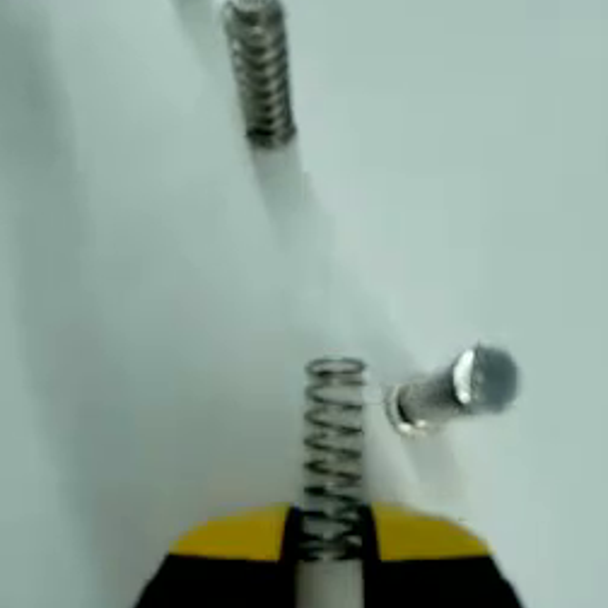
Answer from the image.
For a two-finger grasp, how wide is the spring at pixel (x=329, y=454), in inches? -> 0.6 in
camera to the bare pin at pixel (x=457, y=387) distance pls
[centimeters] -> 7.7 cm
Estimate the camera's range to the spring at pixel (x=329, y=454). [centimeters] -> 12.4 cm
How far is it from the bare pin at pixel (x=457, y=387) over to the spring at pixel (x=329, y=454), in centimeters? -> 5.9 cm
